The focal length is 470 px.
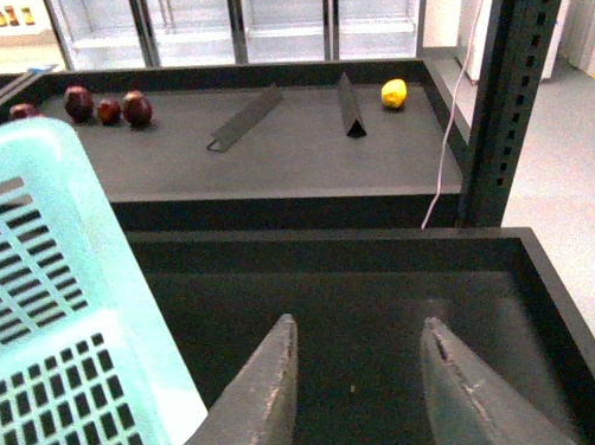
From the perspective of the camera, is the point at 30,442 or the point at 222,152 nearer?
the point at 30,442

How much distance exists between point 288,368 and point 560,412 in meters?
0.58

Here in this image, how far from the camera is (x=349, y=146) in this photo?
108.9 cm

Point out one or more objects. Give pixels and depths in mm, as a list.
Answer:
- black post (520, 81): 590 mm

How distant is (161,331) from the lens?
0.673 feet

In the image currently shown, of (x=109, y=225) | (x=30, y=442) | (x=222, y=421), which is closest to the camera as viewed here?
(x=222, y=421)

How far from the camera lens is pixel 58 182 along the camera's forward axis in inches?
11.98

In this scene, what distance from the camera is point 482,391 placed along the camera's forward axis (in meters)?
0.07

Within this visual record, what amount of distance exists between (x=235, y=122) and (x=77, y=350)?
882mm

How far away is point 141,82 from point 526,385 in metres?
1.31

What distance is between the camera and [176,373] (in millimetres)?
192

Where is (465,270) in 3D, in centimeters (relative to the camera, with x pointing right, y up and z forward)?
(26.6, -7.6, 73.5)

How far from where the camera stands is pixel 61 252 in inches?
13.84

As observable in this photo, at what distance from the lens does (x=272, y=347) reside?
84 millimetres

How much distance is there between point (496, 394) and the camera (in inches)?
2.82

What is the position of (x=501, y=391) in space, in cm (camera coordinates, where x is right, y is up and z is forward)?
(3.3, -2.7, 7.3)

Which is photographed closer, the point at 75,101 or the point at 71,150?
the point at 71,150

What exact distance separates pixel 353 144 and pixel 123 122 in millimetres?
627
